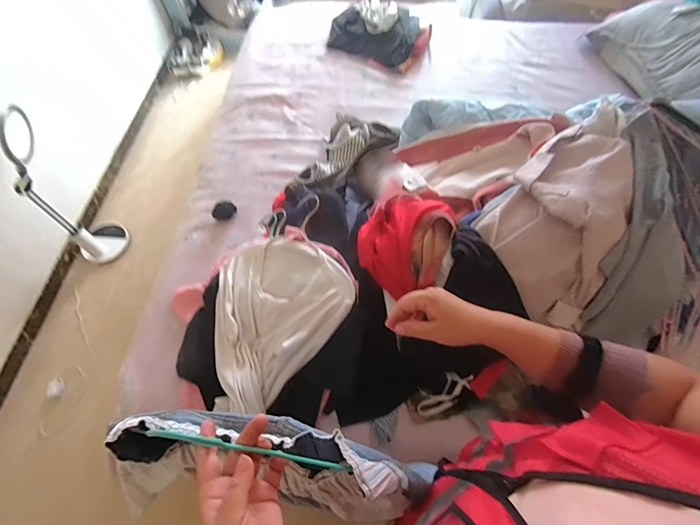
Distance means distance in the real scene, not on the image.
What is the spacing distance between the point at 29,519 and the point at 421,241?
5.523 ft

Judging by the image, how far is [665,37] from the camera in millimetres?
1267

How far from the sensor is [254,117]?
1.35 m

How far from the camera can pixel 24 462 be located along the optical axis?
122.3cm

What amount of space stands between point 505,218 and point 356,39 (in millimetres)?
1119

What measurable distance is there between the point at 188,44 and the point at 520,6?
176.2 cm

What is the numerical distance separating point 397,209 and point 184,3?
212.6 cm

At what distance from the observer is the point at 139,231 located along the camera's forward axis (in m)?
1.64

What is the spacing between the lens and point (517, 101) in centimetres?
135.7

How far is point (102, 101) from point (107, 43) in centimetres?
27.0

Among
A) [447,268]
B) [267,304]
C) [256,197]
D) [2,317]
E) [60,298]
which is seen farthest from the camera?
[60,298]

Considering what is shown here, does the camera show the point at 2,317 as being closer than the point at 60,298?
Yes

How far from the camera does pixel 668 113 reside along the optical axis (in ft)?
2.88

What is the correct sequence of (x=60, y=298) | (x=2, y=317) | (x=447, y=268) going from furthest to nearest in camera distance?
1. (x=60, y=298)
2. (x=2, y=317)
3. (x=447, y=268)

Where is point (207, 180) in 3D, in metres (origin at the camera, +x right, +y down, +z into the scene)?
(-0.469, -0.267, 1.199)

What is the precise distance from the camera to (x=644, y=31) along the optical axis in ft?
4.31

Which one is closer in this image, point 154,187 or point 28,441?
point 28,441

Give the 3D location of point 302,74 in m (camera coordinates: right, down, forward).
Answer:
(-0.188, -0.740, 1.437)

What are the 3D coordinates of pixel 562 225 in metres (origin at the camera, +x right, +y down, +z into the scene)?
(0.432, -0.075, 0.745)

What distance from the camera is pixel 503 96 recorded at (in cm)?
135.8

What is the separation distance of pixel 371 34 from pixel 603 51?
920 mm

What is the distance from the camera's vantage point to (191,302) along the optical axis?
963 millimetres

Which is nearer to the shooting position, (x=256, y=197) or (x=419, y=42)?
(x=256, y=197)
